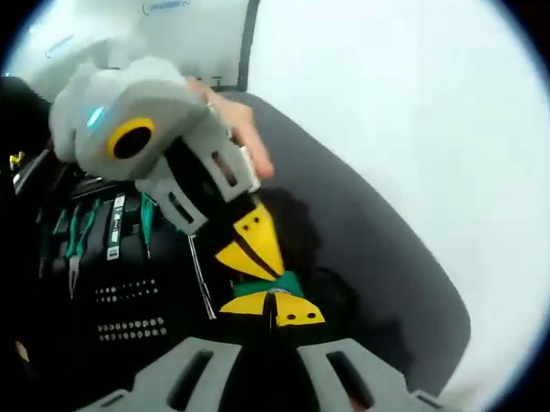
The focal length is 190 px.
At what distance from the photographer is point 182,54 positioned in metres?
0.642

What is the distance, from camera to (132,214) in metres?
0.182

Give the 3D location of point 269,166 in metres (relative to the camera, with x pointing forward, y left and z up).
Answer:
(0.134, 0.004, 0.028)

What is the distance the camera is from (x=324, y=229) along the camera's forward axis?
0.235 metres

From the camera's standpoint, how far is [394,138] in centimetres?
28.4

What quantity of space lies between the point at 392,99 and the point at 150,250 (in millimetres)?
430

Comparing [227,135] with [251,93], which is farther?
[251,93]

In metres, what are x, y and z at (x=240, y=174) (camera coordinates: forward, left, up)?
(0.122, 0.022, 0.020)

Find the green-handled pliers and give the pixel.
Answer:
[76, 245]

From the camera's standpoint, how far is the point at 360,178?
370 millimetres

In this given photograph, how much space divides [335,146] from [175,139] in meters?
0.407

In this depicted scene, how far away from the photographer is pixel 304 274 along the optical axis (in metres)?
0.182

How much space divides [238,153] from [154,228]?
136mm

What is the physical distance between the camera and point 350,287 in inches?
6.99

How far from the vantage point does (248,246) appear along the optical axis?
0.436 ft

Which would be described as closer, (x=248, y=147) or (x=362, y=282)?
(x=248, y=147)

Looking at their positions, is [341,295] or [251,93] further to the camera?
[251,93]

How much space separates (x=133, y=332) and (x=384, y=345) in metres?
0.232
